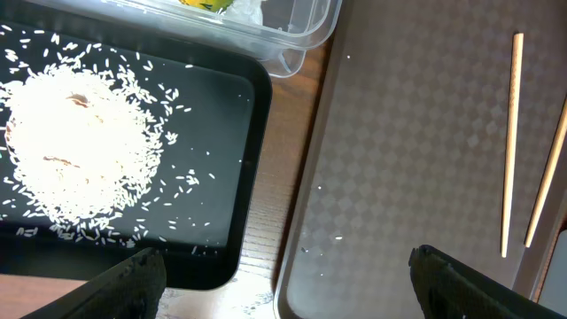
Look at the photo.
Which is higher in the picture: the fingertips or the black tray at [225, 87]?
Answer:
The black tray at [225, 87] is higher in the picture.
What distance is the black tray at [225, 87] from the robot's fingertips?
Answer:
The gap is 18.9 cm.
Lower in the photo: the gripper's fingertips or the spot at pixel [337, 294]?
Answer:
The spot at pixel [337, 294] is lower in the photo.
